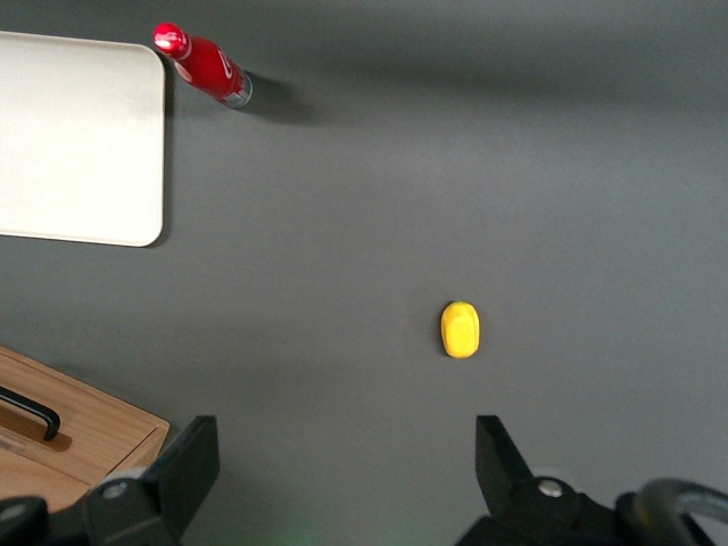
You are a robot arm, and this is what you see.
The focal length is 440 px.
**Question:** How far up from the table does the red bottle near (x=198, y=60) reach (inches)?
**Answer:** About 7 inches.

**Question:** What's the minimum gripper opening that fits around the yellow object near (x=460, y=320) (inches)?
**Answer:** About 2 inches.

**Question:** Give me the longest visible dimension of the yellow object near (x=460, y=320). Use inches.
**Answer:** About 3 inches.

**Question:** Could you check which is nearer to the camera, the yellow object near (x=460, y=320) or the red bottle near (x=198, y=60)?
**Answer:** The red bottle.

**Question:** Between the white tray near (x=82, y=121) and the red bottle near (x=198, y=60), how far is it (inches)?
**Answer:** About 10 inches.

